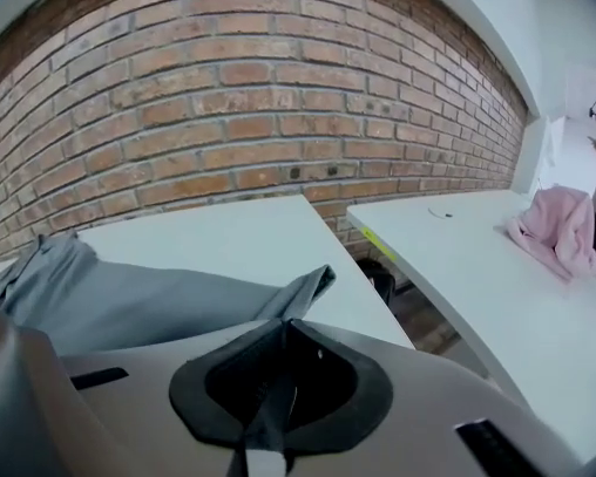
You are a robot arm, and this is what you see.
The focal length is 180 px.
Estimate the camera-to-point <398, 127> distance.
45.3 centimetres.
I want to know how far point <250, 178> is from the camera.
41.2 centimetres.
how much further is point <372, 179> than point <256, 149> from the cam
14.7 centimetres.
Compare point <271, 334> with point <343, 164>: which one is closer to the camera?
Point <271, 334>.
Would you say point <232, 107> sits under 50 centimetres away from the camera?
Yep.
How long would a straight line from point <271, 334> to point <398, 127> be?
62.6 centimetres.
